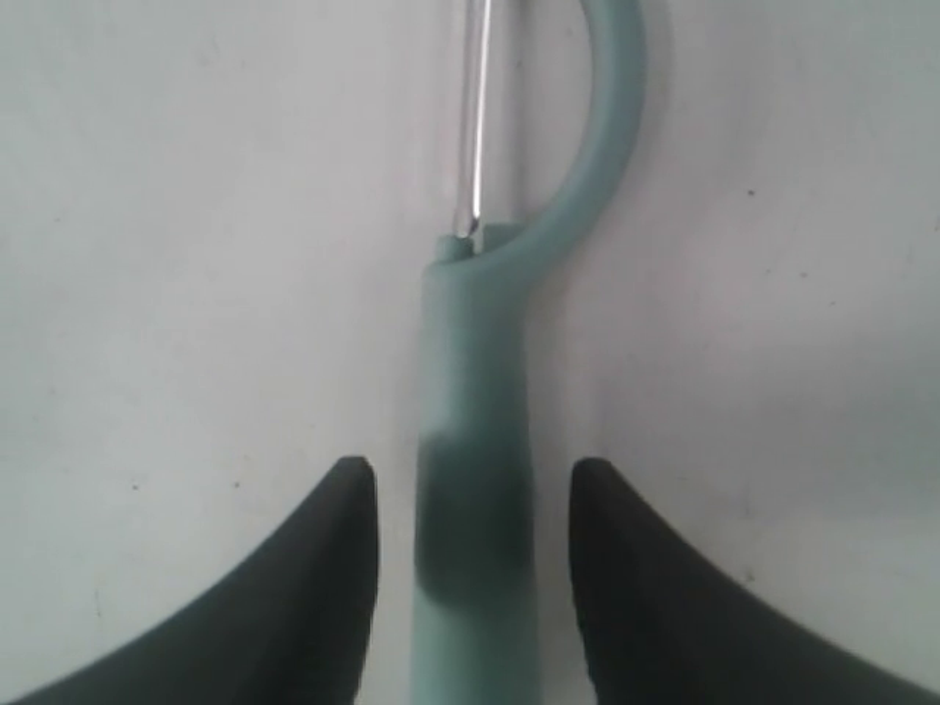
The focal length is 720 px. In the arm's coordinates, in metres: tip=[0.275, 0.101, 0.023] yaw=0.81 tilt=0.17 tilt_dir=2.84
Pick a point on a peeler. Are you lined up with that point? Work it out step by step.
Peeler: at (475, 337)
Spot straight below the gripper: (465, 513)
Gap right in the picture: about 0.000 m
Gap up in the picture: about 0.029 m
Picture right, in the arm's axes = (cos(yaw), sin(yaw)) = (cos(0.81), sin(0.81)) = (0.689, 0.724)
Picture up, in the arm's axes = (-sin(yaw), cos(yaw)) = (-0.724, 0.689)
Move = gap right * picture right + gap up * picture up = 0.000 * (0.689, 0.724) + 0.029 * (-0.724, 0.689) = (-0.021, 0.020) m
New position = tip + move = (0.275, 0.101) + (-0.021, 0.020) = (0.254, 0.121) m
Length of the move = sqrt((-0.021)^2 + 0.020^2) = 0.029 m
Lined up (within 0.02 m)? 0.029 >= 0.02, so no
